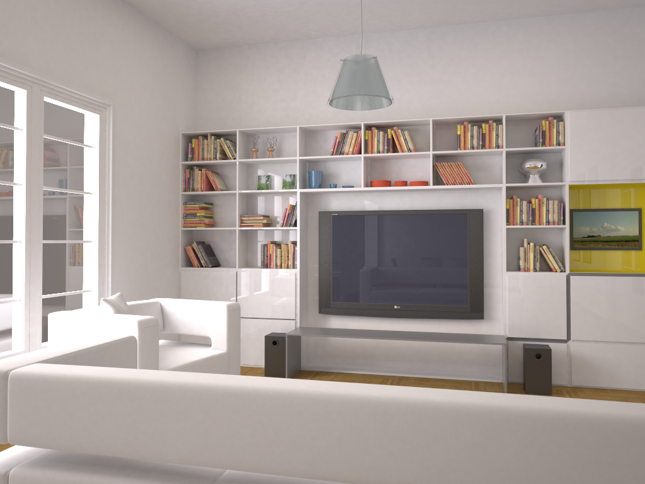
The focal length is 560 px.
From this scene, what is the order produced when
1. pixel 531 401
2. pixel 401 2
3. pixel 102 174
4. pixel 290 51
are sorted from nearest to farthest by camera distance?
1. pixel 531 401
2. pixel 102 174
3. pixel 401 2
4. pixel 290 51

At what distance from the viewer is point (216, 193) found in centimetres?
594

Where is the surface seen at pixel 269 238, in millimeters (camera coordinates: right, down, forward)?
(-578, 89, 6066)

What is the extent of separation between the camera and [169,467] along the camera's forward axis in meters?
1.92

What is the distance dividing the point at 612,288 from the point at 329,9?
11.9 feet

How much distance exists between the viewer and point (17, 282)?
12.9ft

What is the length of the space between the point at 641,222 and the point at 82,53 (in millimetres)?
5099

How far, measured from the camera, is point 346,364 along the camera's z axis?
5813 millimetres

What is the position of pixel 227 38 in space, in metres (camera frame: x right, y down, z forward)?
(-1.03, -2.08, 6.05)

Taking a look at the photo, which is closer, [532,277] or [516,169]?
[532,277]

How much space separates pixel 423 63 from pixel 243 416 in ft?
15.8

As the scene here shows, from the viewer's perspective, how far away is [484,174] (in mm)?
5496

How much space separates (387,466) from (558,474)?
1.49ft

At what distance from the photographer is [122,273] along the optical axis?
16.5ft

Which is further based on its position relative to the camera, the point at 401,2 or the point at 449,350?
the point at 449,350

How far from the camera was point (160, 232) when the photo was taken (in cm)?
565

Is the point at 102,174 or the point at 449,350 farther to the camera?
the point at 449,350

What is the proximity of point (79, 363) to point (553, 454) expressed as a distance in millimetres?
1814

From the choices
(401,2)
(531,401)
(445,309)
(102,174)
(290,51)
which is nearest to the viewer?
(531,401)

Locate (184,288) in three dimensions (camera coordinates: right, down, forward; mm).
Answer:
(-1477, 629, 5992)

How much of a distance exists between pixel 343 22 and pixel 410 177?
1696 millimetres

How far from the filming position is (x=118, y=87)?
197 inches

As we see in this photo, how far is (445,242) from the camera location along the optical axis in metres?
5.50
